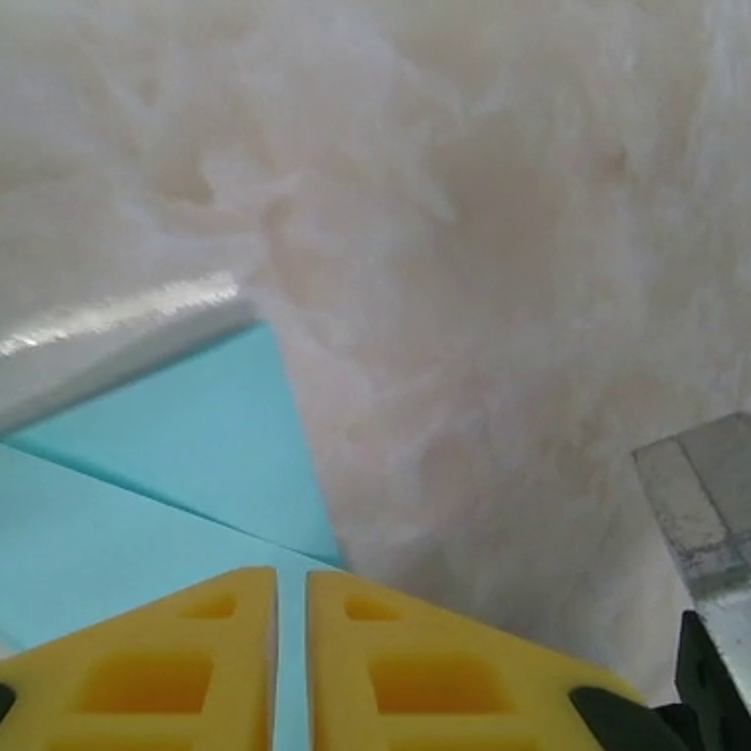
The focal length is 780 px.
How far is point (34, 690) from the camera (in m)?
0.064
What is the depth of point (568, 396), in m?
0.221
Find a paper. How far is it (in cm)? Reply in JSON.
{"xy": [202, 435], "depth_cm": 14.8}
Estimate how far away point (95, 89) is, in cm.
13.5
